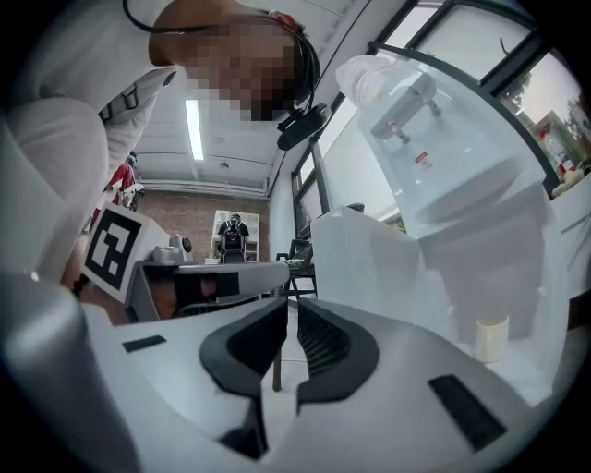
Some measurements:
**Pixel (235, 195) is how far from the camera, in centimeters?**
325.4 cm

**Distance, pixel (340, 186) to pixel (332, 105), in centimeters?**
130.6 cm

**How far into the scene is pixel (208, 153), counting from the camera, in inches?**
93.1 in

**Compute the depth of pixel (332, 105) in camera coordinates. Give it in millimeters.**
1584 mm

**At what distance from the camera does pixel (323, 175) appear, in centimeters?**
183.6 cm

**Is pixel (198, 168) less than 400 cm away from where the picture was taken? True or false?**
true

